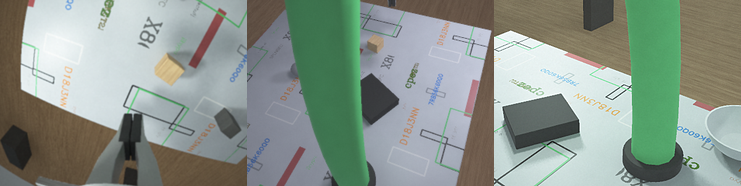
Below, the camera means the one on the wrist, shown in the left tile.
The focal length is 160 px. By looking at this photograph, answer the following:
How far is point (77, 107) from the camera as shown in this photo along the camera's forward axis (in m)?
0.330

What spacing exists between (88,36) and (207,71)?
216 mm

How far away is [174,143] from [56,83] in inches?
11.74

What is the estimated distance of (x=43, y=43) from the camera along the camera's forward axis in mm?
269

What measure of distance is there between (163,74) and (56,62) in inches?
8.06

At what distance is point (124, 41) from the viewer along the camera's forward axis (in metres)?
0.246

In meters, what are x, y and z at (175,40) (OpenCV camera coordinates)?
(0.082, -0.084, 0.231)

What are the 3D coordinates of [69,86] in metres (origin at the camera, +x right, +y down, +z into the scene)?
(-0.112, -0.014, 0.307)

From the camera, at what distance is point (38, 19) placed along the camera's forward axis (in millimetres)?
246

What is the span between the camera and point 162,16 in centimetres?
21.5

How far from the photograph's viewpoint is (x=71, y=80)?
0.981ft

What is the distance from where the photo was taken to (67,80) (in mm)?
300

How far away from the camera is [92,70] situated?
282 millimetres

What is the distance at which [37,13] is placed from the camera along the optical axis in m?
0.240

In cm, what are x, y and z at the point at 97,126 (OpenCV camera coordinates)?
(-28.3, 34.9, 163.2)
